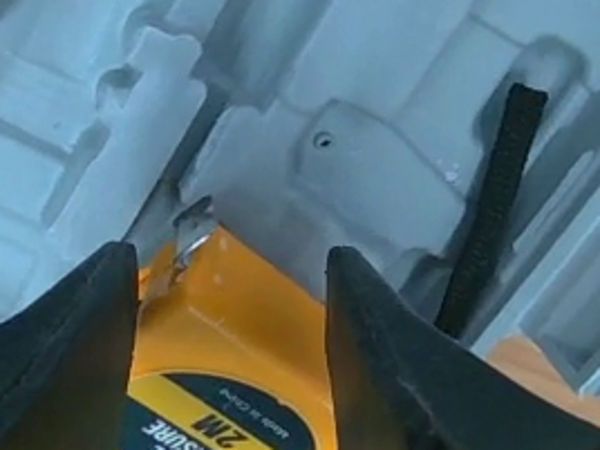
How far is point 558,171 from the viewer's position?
0.17m

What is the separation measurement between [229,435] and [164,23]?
0.08m

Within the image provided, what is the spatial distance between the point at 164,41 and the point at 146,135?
0.02 m

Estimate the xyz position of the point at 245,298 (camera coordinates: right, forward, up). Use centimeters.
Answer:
(-1.0, 15.8, -1.3)

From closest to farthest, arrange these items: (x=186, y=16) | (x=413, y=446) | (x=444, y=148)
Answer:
(x=413, y=446) < (x=186, y=16) < (x=444, y=148)

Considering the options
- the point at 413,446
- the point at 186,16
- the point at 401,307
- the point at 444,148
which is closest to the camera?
the point at 413,446

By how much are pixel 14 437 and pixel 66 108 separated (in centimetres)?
9.2

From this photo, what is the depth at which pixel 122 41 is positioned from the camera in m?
0.15

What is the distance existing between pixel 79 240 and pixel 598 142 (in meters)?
0.10

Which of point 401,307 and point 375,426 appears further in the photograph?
point 401,307

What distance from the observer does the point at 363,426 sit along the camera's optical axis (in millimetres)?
99

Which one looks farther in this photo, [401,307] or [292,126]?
[292,126]

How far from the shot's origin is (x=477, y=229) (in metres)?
0.17

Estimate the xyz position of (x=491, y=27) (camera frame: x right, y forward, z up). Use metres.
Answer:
(0.035, 0.160, 0.036)

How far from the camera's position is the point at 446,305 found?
0.18 metres

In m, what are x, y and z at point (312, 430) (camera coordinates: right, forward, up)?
(0.002, 0.167, -0.038)

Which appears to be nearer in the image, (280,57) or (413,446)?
(413,446)

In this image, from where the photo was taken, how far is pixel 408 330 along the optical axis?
0.350 feet

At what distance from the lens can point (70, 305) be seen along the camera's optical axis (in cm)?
11.5

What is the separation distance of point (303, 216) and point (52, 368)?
0.08 meters

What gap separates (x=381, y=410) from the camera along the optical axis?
0.279 ft

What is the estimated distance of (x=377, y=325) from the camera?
10.8cm

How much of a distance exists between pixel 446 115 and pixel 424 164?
0.01 meters
